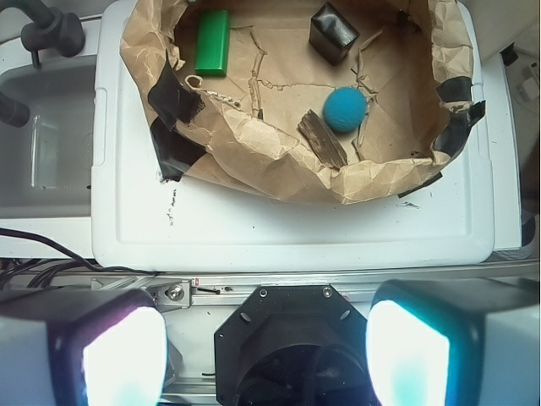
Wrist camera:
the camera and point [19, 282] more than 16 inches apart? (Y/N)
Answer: N
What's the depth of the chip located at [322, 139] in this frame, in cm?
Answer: 26.8 centimetres
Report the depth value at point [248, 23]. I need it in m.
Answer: 0.283 metres
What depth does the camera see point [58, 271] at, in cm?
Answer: 28.7 centimetres
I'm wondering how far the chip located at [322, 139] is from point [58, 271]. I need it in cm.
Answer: 30.8 centimetres
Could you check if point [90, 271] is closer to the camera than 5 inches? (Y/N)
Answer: N
